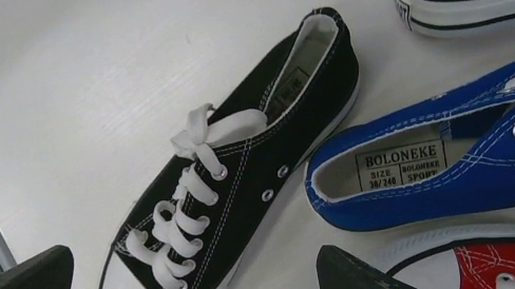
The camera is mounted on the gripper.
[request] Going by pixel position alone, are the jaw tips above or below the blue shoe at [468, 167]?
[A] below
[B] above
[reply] [A]
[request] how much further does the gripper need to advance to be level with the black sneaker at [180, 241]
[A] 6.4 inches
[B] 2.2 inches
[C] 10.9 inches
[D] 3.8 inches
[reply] [B]
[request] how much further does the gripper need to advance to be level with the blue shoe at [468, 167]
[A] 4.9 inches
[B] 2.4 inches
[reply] [B]
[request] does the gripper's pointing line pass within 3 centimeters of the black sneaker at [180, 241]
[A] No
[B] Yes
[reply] [A]
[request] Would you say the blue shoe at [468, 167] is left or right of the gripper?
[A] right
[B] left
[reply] [A]
